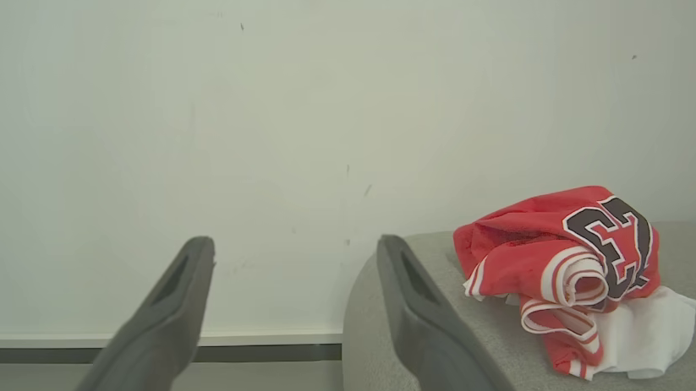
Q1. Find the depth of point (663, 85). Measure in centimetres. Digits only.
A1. 63.5

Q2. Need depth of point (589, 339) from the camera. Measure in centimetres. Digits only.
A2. 28.4

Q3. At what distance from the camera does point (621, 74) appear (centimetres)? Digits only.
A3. 62.6

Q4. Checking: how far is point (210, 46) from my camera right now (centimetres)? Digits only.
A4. 56.9

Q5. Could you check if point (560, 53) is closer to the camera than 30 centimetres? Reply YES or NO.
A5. NO

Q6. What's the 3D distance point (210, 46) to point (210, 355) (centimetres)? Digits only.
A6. 53.0

